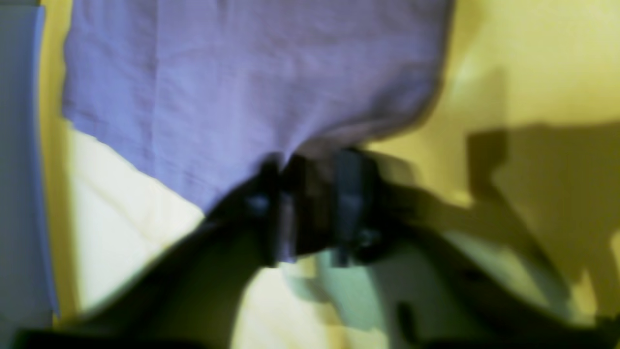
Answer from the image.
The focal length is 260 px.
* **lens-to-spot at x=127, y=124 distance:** 202mm
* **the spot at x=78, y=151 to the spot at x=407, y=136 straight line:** 304mm
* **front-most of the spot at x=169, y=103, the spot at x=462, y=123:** the spot at x=462, y=123
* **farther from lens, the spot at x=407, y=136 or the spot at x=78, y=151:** the spot at x=78, y=151
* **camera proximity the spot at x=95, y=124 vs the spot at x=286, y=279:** the spot at x=286, y=279
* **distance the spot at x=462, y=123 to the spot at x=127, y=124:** 227mm
